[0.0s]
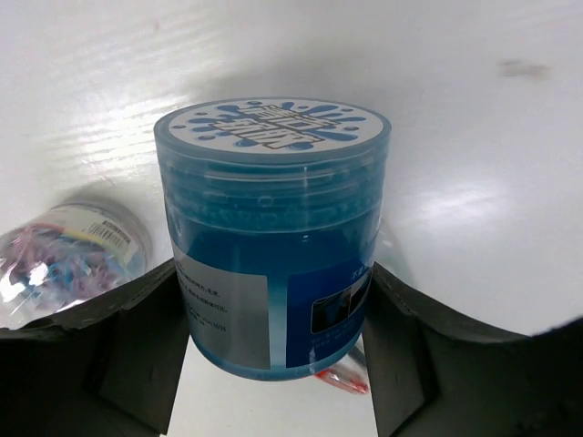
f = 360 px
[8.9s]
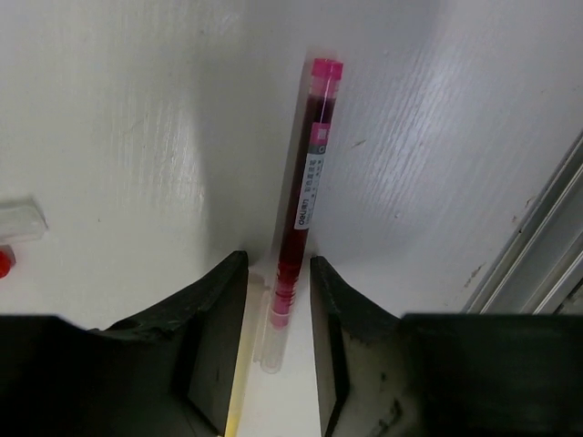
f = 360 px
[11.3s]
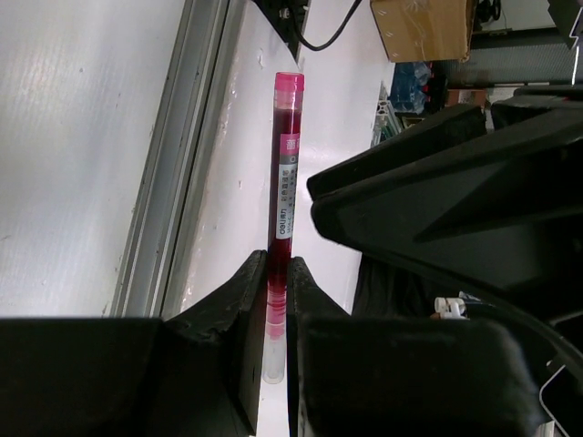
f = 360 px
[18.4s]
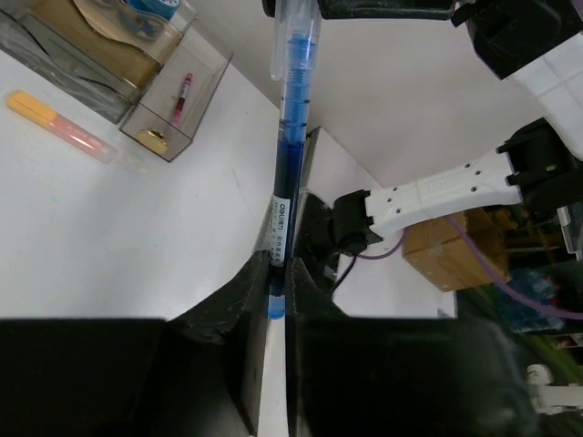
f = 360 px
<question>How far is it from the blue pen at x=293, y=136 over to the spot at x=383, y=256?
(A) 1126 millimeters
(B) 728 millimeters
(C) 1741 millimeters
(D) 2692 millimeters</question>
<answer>B</answer>
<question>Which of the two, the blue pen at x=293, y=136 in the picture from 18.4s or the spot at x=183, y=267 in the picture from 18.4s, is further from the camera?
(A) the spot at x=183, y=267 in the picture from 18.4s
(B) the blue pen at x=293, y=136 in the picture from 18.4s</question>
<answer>A</answer>
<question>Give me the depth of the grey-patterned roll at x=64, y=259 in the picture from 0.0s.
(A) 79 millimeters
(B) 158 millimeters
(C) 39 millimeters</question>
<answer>B</answer>
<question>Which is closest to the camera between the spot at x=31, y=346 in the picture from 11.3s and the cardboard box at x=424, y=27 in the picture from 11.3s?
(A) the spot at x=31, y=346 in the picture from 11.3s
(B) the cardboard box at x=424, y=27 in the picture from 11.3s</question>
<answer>A</answer>
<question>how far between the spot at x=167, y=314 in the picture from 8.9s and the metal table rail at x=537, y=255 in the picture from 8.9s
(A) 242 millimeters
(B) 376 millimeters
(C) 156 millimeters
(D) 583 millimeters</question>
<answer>C</answer>
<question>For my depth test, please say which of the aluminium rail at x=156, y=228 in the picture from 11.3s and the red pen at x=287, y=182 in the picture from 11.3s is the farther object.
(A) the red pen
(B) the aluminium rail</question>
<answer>B</answer>
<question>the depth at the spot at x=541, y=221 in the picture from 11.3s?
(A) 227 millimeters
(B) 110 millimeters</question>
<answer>B</answer>
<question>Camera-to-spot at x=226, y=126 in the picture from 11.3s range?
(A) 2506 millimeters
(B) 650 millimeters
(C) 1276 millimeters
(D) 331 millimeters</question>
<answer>D</answer>
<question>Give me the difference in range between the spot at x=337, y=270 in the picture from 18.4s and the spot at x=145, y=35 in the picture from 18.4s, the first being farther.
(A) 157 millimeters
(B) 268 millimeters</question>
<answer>A</answer>
